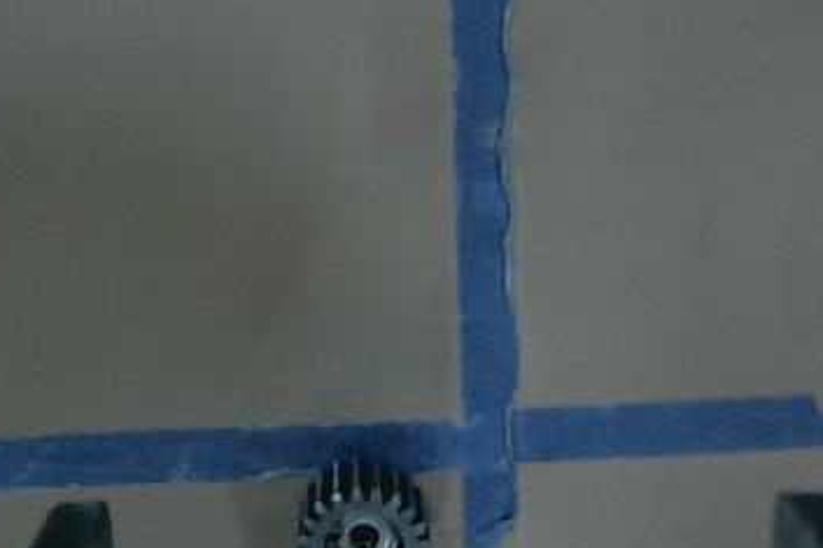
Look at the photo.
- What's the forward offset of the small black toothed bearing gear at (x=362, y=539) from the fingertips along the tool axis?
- 19 mm along the approach axis.
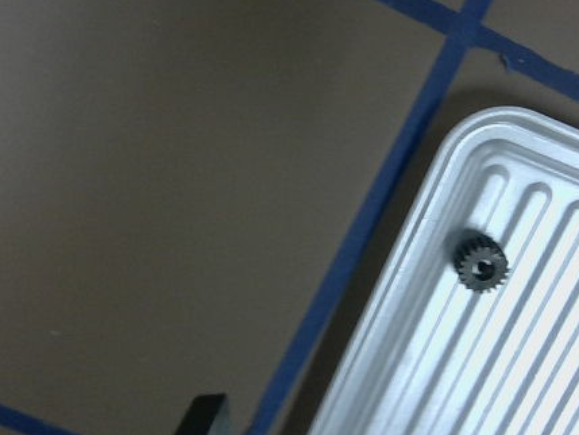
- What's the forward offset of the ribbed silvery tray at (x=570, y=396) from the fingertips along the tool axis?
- 121 mm along the approach axis.
